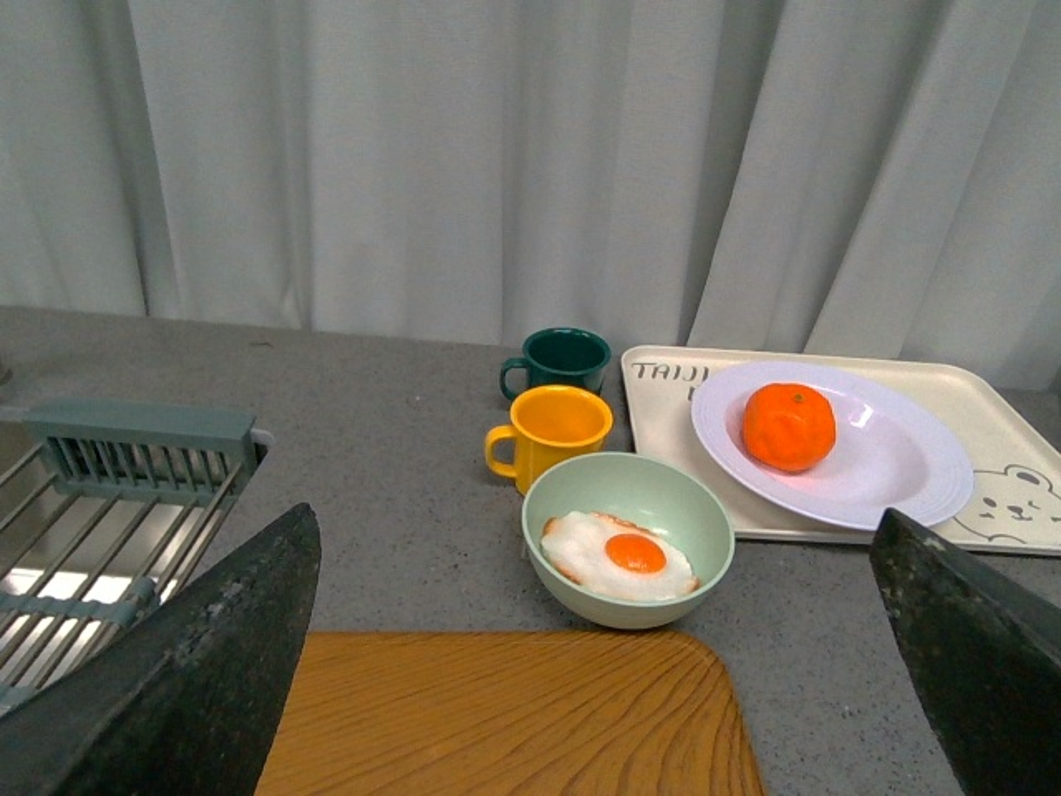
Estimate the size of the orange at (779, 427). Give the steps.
Physical size ≈ 7.0 cm
Edges: (743, 427), (834, 427)
Size in the image = 834 − 743 = 91 px
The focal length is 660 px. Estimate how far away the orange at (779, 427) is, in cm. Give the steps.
Depth = focal length × physical size ÷ size in the image = 660 × 7.0 ÷ 91 = 50.8 cm
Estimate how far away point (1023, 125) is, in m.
0.562
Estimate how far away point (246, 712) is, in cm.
7.9
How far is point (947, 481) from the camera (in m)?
0.532
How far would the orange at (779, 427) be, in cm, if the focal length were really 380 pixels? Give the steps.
Depth = focal length × physical size ÷ size in the image = 380 × 7.0 ÷ 91 = 29.2 cm
